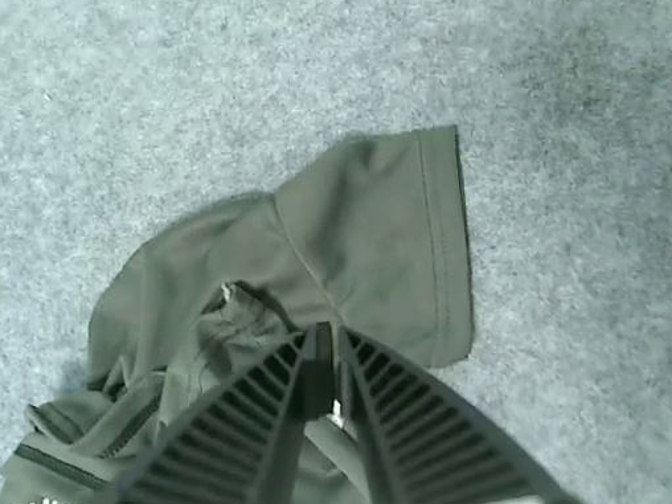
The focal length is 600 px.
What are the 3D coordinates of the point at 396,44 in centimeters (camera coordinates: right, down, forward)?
(3.1, -10.6, 30.1)

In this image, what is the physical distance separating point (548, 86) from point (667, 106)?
2.09 inches

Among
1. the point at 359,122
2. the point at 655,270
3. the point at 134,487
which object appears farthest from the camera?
the point at 359,122

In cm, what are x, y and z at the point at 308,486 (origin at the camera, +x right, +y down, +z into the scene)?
(-1.3, 11.7, 30.5)

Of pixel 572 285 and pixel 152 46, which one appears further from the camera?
pixel 152 46

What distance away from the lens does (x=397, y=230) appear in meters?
0.293

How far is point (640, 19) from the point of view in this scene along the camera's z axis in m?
0.268

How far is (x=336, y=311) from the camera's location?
11.60 inches

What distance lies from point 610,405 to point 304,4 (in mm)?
250

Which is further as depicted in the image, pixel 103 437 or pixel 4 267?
pixel 4 267

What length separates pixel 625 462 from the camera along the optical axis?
10.41 inches

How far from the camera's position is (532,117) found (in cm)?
28.1

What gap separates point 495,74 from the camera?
0.287 m

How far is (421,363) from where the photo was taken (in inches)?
11.30

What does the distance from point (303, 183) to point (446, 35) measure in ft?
0.339

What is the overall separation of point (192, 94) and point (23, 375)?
190mm

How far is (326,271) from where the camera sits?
292 millimetres
